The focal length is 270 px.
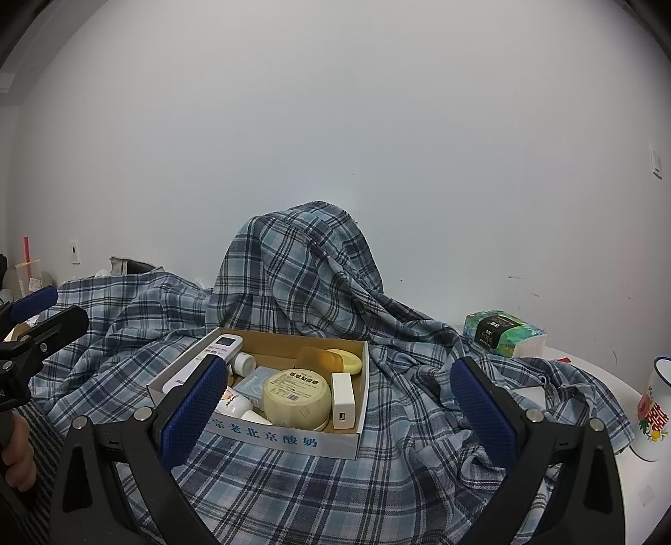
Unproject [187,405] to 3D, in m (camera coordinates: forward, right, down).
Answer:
(0.069, -0.048, 0.043)

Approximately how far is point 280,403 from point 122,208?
731mm

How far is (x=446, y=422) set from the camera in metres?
0.240

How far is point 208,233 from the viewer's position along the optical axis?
545mm

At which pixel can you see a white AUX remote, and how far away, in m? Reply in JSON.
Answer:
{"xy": [218, 348], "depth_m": 0.316}

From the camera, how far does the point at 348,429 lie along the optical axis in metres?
0.245

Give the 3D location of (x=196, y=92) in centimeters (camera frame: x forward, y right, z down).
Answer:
(47.9, -34.3, -44.8)

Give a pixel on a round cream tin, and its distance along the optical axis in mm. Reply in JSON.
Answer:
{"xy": [295, 395], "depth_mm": 236}

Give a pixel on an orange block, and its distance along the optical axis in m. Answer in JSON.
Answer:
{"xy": [316, 360], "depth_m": 0.340}

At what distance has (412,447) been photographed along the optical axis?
0.186 meters

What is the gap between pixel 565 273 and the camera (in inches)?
17.71

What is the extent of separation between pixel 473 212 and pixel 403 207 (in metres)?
0.143

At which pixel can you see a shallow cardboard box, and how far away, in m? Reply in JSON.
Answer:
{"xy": [286, 436], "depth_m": 0.203}

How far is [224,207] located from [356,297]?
36.2 cm

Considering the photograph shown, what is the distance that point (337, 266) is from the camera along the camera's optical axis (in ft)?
1.205

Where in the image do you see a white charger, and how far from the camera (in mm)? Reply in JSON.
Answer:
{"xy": [342, 399], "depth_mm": 237}

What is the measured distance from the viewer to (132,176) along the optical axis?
54.6 cm

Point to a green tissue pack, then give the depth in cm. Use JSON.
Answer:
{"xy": [504, 332], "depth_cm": 35.5}

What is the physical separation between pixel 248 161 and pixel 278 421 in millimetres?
484

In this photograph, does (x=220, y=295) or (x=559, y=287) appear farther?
(x=559, y=287)

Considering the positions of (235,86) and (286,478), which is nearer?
(286,478)

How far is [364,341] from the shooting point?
1.308 feet

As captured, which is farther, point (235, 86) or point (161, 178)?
point (161, 178)
